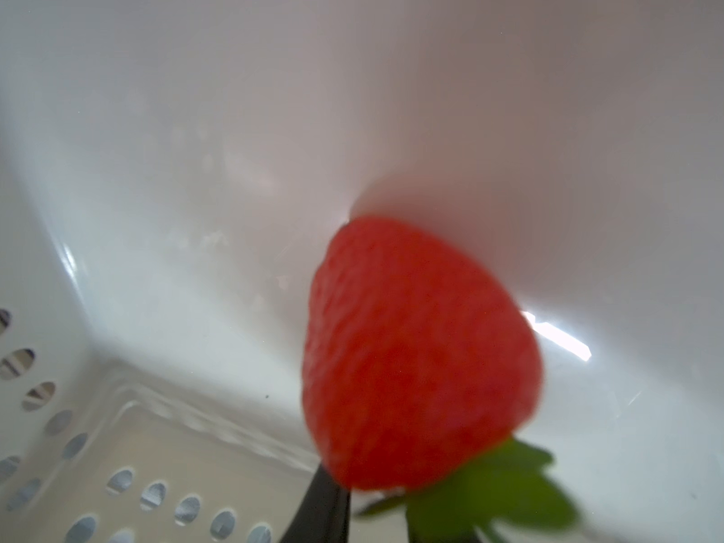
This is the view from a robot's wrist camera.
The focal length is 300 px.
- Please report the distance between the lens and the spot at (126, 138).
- 6.9cm
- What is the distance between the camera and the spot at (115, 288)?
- 9.9cm
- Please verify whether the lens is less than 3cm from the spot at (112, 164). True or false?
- False
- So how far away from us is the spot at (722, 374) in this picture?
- 5.6cm
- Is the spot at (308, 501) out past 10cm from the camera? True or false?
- False
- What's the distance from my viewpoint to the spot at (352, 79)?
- 5.0cm
